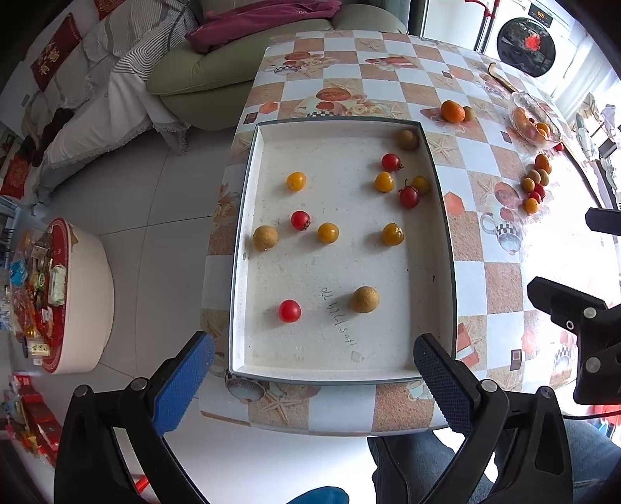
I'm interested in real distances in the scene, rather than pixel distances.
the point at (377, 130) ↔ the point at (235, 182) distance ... 19.4 cm
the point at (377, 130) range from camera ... 26.4 cm
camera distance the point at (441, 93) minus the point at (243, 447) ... -41.8 cm
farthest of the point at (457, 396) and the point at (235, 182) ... the point at (235, 182)
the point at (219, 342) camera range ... 23.9 cm
